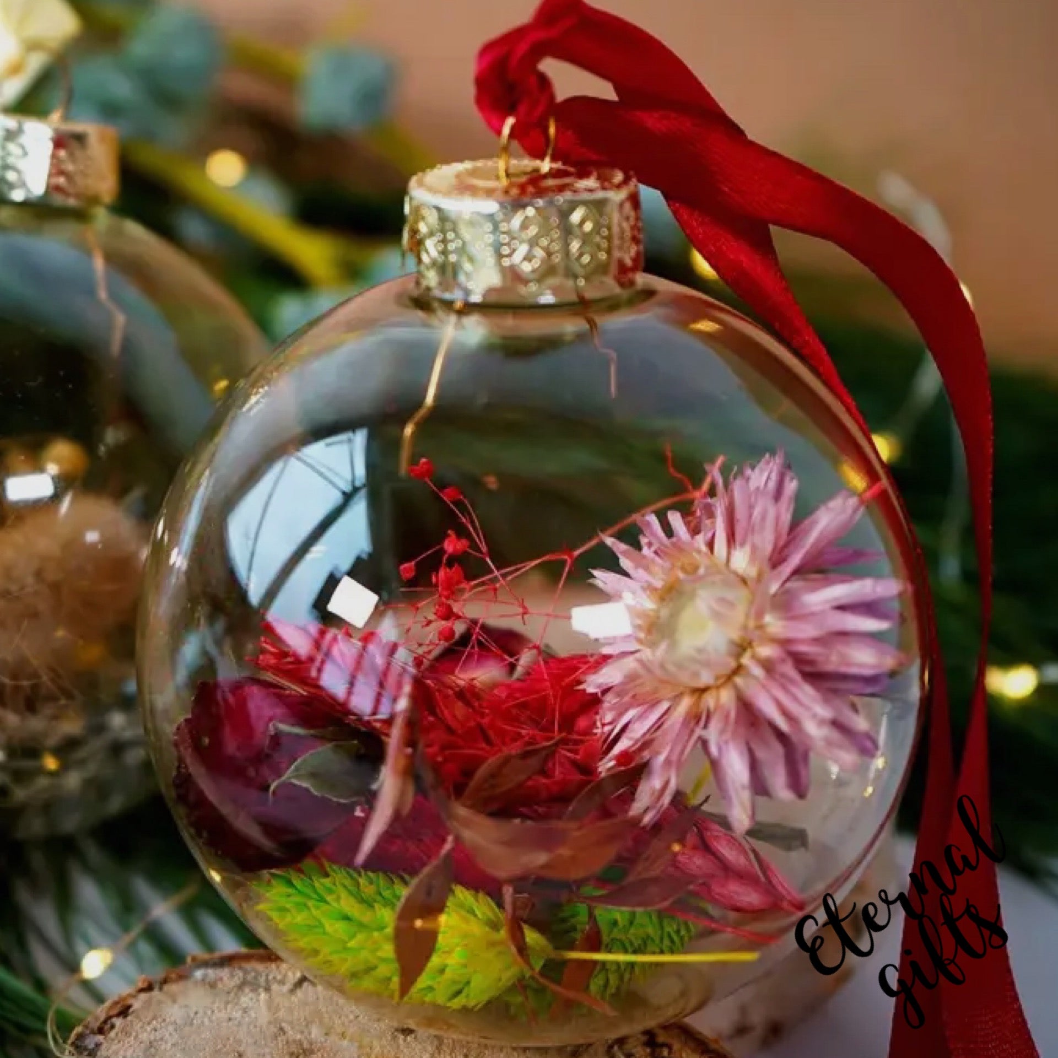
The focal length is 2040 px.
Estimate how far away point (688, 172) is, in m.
0.224
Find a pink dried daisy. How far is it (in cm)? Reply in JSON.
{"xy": [744, 644], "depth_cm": 19.7}
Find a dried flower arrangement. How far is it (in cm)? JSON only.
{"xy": [545, 750], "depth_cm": 19.9}
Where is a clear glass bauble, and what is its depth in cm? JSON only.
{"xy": [526, 658], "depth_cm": 21.9}
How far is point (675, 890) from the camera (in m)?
0.202
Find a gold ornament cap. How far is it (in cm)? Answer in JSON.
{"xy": [523, 233], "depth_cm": 20.7}
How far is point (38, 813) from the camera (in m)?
0.280
